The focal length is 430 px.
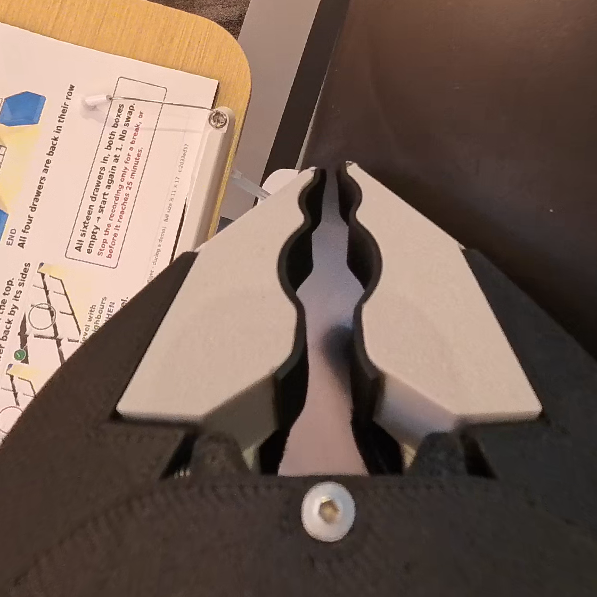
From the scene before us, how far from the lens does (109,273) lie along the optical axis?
291 mm

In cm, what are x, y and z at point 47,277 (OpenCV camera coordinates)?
(-15.8, -1.8, 29.0)

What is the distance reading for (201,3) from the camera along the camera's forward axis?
6.031 feet

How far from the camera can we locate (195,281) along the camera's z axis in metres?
0.090

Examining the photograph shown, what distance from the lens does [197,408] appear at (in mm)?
70

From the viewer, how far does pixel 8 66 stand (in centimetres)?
27.2

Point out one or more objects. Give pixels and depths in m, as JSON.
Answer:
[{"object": "wooden board", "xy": [174, 34], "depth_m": 0.279}]

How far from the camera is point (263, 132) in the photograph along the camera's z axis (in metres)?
0.499

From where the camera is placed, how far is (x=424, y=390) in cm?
6.9

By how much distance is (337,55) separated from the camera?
158 mm

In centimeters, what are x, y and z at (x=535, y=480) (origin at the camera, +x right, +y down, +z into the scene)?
(3.1, 2.3, 5.9)
